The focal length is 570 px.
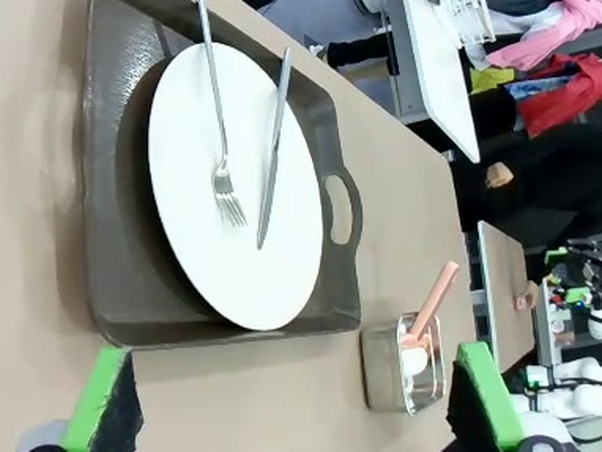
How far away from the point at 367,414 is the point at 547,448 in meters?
0.609

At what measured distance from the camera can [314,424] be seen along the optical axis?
565mm

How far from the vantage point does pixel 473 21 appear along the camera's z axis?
1.661m

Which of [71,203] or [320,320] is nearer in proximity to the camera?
[71,203]

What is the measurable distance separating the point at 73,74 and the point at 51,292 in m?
0.153

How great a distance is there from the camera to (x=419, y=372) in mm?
807

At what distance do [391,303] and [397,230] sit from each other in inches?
5.19

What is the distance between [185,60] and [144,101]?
0.050 meters

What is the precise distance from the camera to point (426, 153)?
1.150 meters

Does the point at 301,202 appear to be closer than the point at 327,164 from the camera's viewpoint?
Yes

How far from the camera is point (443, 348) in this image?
39.58 inches

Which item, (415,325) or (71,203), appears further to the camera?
(415,325)

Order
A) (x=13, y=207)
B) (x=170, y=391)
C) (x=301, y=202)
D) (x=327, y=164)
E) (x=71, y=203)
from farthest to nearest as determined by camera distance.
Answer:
(x=327, y=164), (x=301, y=202), (x=170, y=391), (x=71, y=203), (x=13, y=207)

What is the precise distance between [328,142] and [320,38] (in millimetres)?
2228

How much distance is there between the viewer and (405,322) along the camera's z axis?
28.79 inches

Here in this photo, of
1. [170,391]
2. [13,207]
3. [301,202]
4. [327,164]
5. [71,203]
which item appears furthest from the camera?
[327,164]

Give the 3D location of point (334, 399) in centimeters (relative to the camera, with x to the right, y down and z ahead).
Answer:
(3.8, 19.2, 61.4)

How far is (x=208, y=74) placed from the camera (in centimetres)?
47.7

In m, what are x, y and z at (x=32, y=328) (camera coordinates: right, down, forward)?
(-0.157, 0.061, 0.307)

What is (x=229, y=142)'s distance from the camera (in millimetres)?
496

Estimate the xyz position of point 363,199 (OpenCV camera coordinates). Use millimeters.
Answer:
(87, -37, 796)

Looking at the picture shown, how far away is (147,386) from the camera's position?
1.248 feet

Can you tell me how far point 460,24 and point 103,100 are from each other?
1.573m
